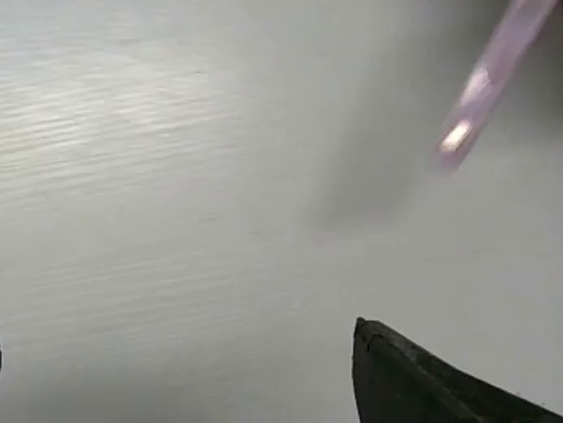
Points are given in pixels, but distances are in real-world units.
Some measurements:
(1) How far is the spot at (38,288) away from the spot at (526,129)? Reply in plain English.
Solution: Somewhere around 252 millimetres.
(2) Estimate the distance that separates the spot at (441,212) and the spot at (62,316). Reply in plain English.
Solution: Estimated: 190 millimetres.
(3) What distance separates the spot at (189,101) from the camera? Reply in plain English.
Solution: 293 millimetres or so.
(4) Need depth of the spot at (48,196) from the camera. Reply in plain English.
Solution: Its depth is about 274 millimetres.
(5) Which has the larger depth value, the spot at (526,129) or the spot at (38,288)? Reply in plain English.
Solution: The spot at (526,129), I'd say.
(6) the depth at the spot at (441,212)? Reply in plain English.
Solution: Somewhere near 329 millimetres.
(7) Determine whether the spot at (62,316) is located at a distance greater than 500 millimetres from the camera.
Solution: Nope
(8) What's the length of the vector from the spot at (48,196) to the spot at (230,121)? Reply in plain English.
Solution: Straight line: 90 millimetres.
